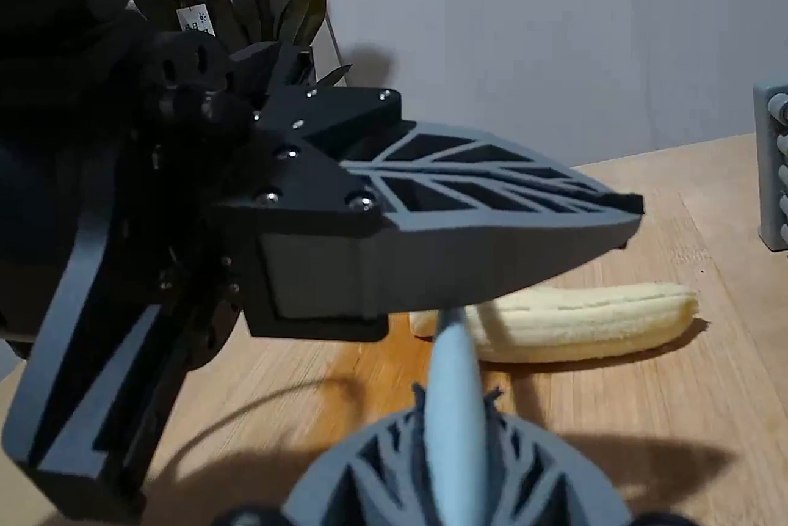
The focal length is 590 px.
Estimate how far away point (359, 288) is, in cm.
12.5
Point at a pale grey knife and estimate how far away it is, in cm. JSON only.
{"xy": [453, 399], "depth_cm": 10.2}
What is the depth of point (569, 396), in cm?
22.6
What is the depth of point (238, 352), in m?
0.33
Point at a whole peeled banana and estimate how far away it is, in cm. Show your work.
Pixel: (578, 323)
Opposite edges: (580, 289), (583, 359)
Span in pixels = √((583 − 580)² + (359 − 289)²) = 70 px
Real span ≈ 2.8 cm
Distance from the camera = focal length × real span ÷ span in pixels = 590 × 2.8 ÷ 70 = 23.6 cm
